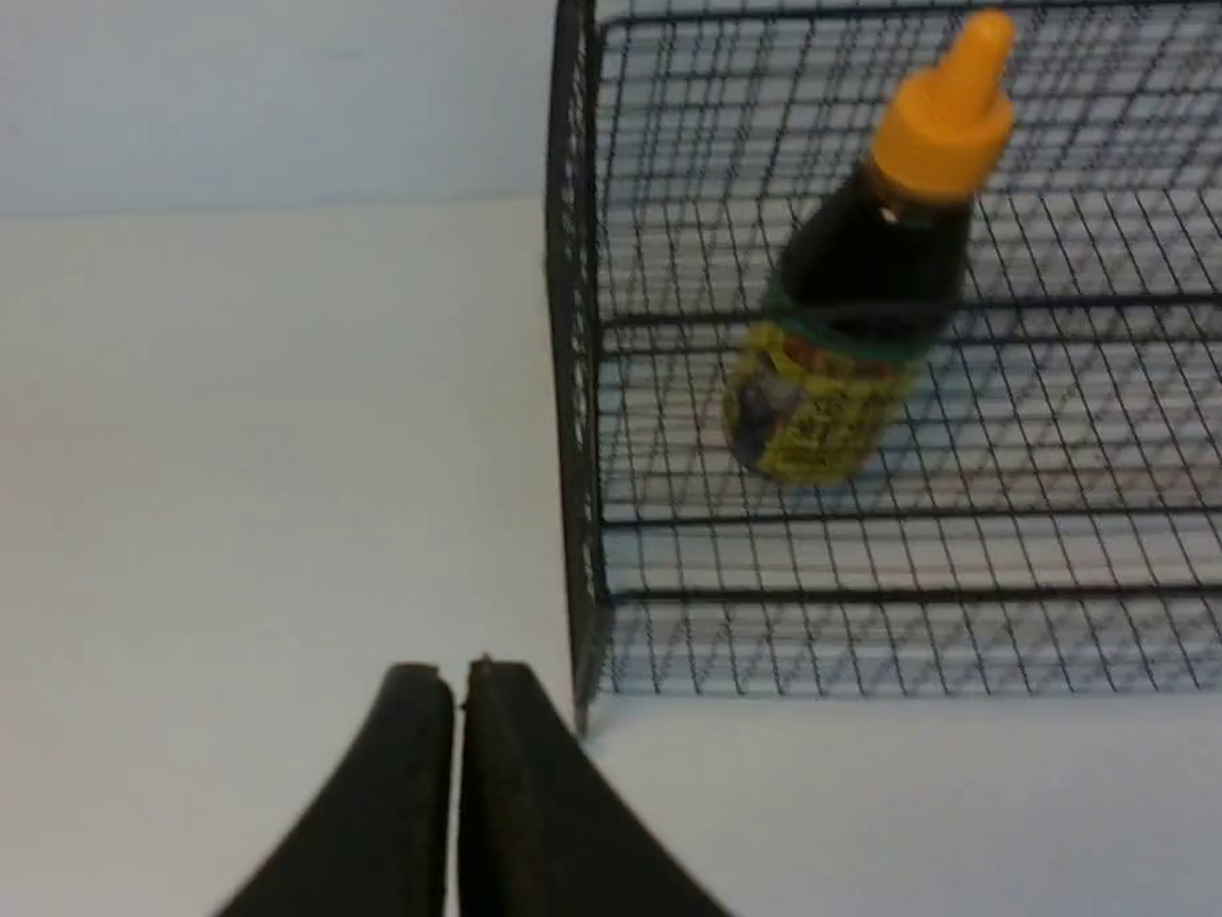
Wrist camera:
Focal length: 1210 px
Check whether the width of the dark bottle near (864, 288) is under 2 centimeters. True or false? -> false
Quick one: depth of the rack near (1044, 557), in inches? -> 18 inches from the camera.
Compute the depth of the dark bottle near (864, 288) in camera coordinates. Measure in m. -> About 0.34 meters from the camera.
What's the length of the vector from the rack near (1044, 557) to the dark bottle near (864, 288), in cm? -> That's roughly 17 centimeters.
